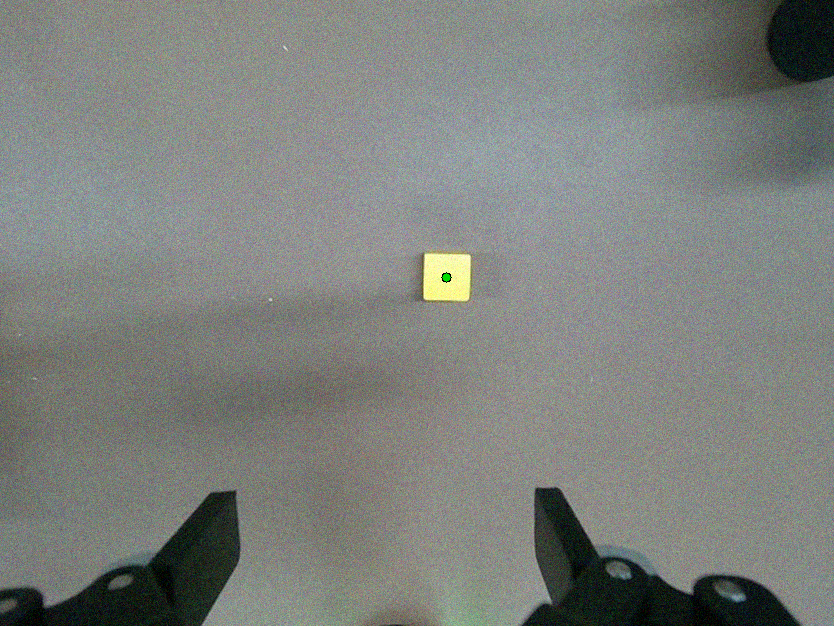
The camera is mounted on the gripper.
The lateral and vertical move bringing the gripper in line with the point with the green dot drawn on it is 4.2 cm right and 5.6 cm up.
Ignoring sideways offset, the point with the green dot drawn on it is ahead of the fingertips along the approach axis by 38.3 cm.
